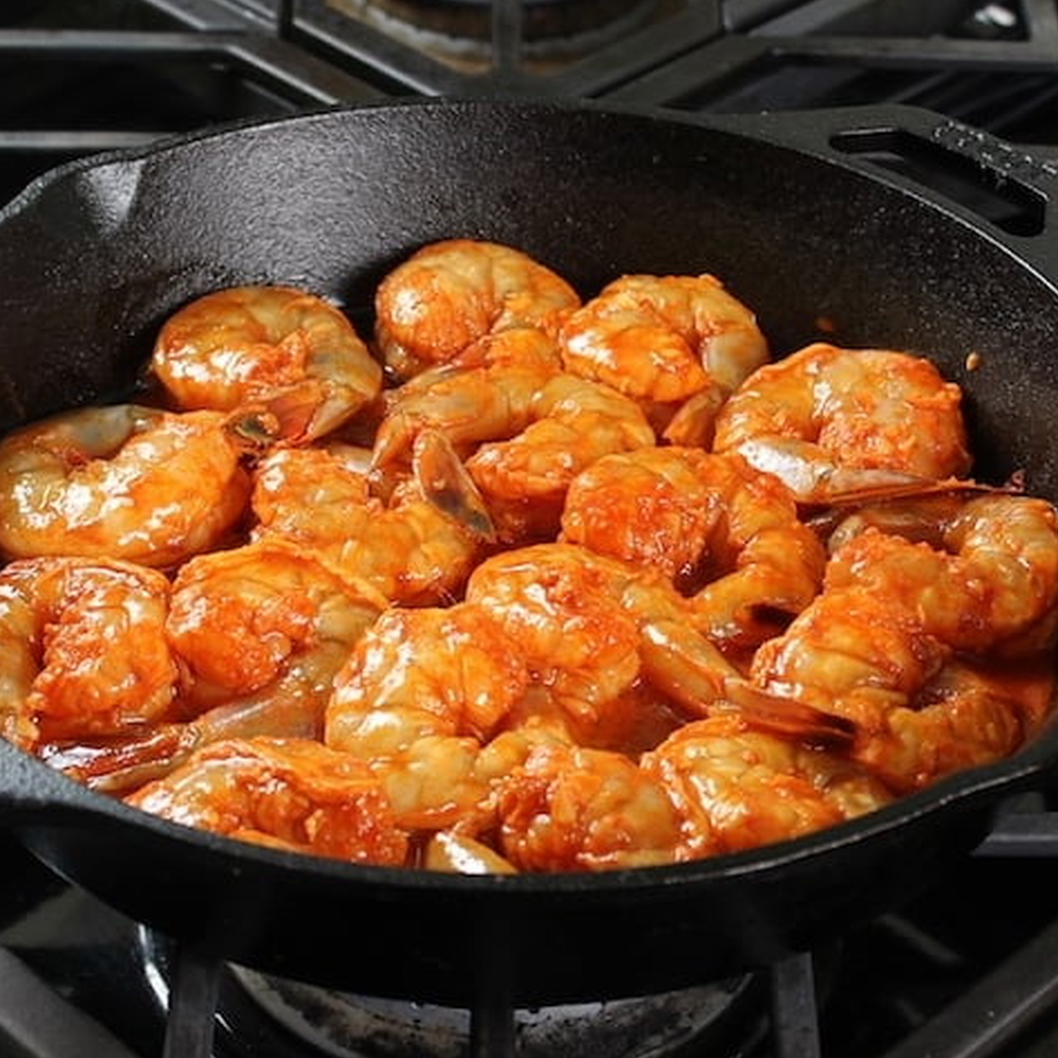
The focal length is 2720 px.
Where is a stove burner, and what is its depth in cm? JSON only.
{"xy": [535, 1032], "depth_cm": 59.0}
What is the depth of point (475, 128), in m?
0.72
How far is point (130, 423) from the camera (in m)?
0.69
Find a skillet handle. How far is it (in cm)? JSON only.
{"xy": [967, 182], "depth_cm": 72.1}
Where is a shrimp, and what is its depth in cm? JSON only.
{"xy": [613, 649], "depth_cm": 61.1}
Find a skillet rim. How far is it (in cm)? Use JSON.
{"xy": [600, 880], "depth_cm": 50.4}
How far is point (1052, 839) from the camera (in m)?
0.60
